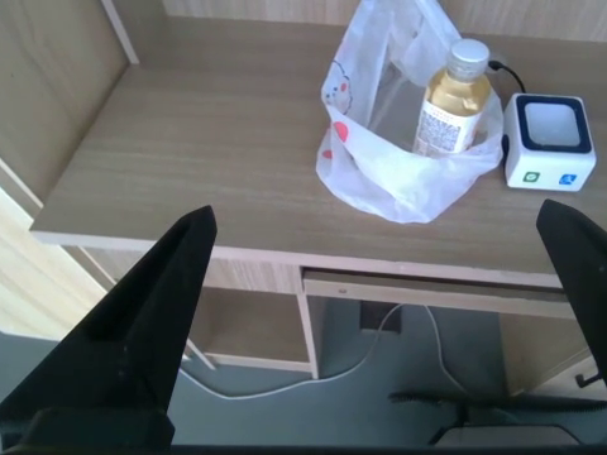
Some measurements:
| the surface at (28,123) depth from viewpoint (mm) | 528 |
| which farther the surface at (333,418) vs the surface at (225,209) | surface at (333,418) |
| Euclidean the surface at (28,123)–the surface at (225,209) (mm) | 255 |
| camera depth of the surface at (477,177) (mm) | 506 |
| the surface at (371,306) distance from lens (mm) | 1168 |
